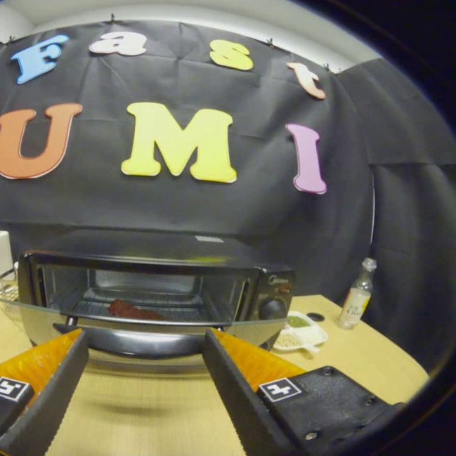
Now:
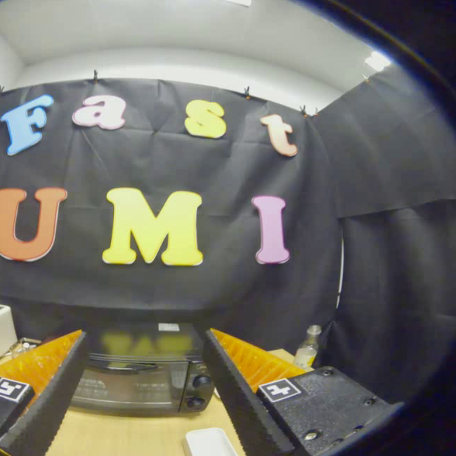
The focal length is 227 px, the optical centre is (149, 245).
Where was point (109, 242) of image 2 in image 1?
[129, 152]
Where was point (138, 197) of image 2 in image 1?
[162, 110]
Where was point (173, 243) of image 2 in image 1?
[203, 157]
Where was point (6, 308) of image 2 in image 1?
[3, 233]
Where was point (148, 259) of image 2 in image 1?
[175, 172]
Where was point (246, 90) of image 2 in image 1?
[270, 41]
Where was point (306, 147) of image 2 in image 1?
[333, 96]
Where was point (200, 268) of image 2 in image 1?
[233, 188]
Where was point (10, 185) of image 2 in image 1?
[18, 108]
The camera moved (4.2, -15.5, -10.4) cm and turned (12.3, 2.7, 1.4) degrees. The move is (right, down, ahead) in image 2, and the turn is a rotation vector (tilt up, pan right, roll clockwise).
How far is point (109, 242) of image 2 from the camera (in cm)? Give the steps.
In image 1: (129, 152)
Lens distortion: too large to triangulate
Estimated depth ≈ 75.9 cm
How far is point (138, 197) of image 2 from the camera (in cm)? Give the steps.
In image 1: (162, 110)
Lens distortion: too large to triangulate
Estimated depth ≈ 79.0 cm
